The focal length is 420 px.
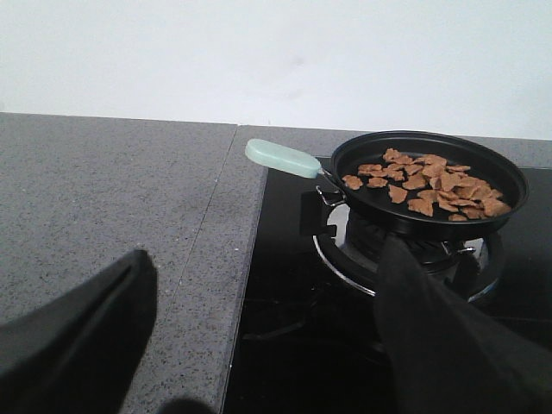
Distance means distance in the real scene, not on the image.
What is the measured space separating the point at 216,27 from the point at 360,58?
0.206 m

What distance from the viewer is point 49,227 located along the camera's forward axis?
1.461ft

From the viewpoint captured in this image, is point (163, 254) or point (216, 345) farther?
point (163, 254)

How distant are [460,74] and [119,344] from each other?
0.623 metres

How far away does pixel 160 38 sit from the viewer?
2.000 feet

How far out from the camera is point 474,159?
424 mm

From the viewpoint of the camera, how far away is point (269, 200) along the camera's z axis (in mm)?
492

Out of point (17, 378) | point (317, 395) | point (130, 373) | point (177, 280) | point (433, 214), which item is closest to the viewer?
point (17, 378)

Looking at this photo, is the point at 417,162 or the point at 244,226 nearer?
the point at 417,162

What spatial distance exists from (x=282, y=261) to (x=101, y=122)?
42.4cm

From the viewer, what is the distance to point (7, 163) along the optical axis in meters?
0.555

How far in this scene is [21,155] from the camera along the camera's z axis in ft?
1.880

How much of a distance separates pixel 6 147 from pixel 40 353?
0.630 metres

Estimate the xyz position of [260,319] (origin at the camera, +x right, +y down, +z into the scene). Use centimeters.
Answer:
(-1.3, 10.7, 34.5)

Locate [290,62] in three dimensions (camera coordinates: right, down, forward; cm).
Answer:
(1.9, -18.2, 61.5)

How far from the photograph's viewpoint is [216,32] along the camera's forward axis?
1.963 ft

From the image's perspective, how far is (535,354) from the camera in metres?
0.070

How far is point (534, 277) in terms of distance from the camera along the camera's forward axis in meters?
0.394

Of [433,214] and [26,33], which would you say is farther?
[26,33]

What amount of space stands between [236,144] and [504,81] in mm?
392

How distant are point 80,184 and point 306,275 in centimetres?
30.6

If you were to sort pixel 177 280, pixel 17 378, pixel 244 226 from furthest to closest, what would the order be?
pixel 244 226 → pixel 177 280 → pixel 17 378

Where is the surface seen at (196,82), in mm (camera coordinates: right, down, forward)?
(-122, -160, 643)
